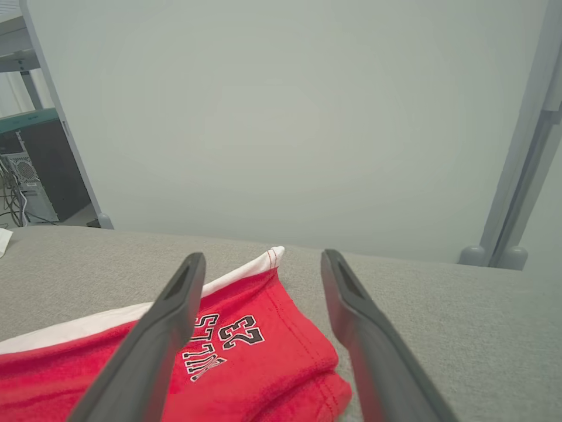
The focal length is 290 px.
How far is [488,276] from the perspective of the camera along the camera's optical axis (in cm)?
30.2

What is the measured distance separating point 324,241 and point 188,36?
18.89 inches

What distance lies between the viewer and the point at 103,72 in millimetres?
614

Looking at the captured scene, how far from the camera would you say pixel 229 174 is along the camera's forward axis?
639 millimetres

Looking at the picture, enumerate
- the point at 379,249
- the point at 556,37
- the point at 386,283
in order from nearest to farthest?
the point at 386,283, the point at 556,37, the point at 379,249

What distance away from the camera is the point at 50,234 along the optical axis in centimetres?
43.8

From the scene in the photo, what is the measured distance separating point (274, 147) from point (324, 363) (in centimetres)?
46.5

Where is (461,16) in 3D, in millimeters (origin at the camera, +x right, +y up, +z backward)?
(253, 273, -437)

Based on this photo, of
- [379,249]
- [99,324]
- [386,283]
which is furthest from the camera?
[379,249]

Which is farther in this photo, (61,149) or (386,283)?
(61,149)

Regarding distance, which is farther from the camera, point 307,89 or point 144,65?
point 144,65

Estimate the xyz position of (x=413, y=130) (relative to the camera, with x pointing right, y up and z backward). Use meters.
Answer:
(0.220, 0.133, -0.514)

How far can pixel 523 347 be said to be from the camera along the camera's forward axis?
8.38 inches

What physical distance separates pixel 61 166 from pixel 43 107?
40.4 cm

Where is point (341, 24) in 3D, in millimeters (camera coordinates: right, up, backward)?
(92, 288, -478)

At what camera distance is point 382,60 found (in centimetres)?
48.5

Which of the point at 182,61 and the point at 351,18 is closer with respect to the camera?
the point at 351,18

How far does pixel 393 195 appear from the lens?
56.7 cm

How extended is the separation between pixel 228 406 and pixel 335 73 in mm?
505

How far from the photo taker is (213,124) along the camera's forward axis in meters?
0.601

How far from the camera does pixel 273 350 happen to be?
0.198m

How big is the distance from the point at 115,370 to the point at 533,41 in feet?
1.961

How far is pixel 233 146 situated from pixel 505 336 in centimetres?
52.6
